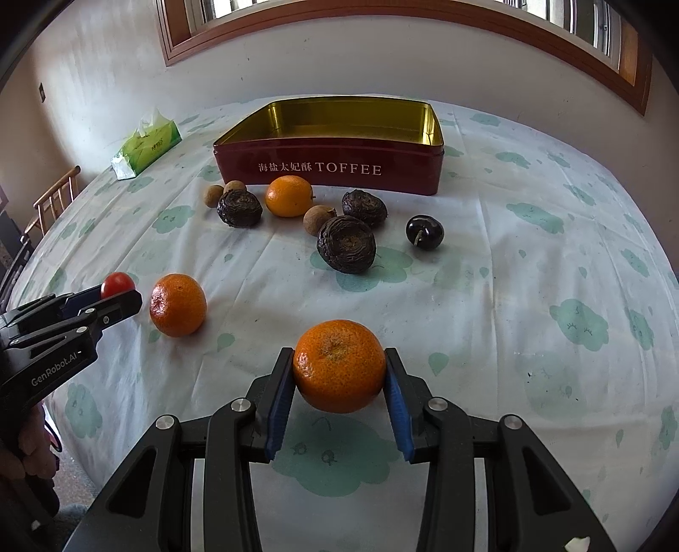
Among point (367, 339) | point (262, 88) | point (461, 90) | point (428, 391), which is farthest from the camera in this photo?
point (262, 88)

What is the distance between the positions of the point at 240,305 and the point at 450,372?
137 millimetres

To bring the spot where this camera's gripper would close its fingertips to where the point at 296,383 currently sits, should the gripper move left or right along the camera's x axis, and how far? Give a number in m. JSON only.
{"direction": "left", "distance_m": 0.019}

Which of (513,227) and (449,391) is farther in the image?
(513,227)

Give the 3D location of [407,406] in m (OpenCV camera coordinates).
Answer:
(0.021, 0.037, 0.073)

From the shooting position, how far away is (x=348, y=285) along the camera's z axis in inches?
6.69

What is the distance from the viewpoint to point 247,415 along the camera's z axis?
70mm

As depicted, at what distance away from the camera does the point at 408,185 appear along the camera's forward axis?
21.7 centimetres

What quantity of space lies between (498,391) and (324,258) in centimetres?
13.5

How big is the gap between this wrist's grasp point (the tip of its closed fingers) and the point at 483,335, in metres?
0.089

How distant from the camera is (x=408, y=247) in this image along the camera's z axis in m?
0.187

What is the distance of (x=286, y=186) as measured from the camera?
0.629 feet

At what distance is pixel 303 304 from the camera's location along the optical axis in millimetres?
164

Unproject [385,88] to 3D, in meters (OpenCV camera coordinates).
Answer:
(0.121, -0.516, 0.523)

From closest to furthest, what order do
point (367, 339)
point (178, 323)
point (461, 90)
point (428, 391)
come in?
point (428, 391) → point (367, 339) → point (178, 323) → point (461, 90)

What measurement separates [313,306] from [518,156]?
375 millimetres

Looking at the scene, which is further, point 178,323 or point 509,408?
point 178,323

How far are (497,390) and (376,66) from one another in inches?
28.19

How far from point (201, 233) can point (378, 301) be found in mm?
171

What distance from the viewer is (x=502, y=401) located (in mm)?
116

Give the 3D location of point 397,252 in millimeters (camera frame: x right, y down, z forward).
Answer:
(42, -26, 185)

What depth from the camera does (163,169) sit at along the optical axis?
329 mm

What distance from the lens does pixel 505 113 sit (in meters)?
0.454

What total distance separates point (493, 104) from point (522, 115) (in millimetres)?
86

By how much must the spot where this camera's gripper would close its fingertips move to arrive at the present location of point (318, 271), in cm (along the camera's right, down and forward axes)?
(-1.5, -4.8, 5.0)

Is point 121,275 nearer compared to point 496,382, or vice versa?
point 496,382

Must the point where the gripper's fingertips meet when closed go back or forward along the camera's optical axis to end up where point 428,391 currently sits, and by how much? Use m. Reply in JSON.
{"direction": "back", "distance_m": 0.045}
